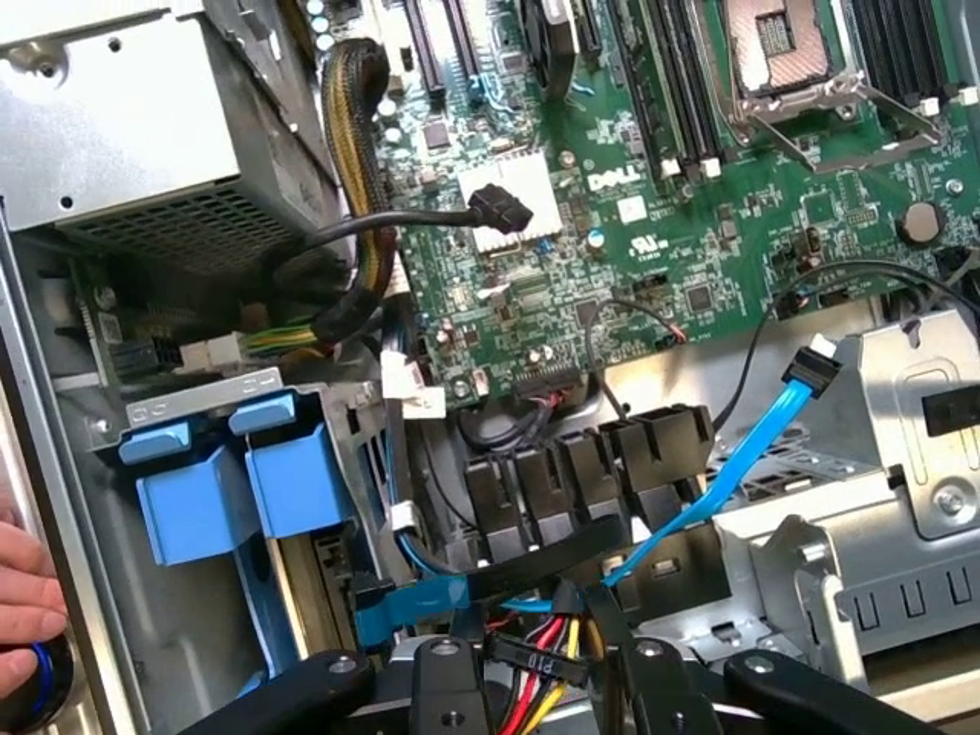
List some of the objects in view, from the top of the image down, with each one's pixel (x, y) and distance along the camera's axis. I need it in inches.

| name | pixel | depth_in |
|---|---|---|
| black RAM slot | [676, 40] | 12.0 |
| black RAM slot | [901, 40] | 12.3 |
| black RAM slot | [590, 40] | 12.0 |
| CPU socket | [780, 46] | 12.3 |
| black RAM slot | [464, 48] | 11.8 |
| black RAM slot | [431, 72] | 11.8 |
| black RAM slot | [646, 121] | 12.0 |
| green motherboard | [637, 178] | 12.3 |
| black power connector cable | [490, 205] | 9.8 |
| blue plastic drive bracket | [245, 420] | 6.5 |
| blue plastic drive bracket | [150, 444] | 6.5 |
| blue plastic drive bracket | [299, 487] | 6.8 |
| blue plastic drive bracket | [205, 509] | 6.8 |

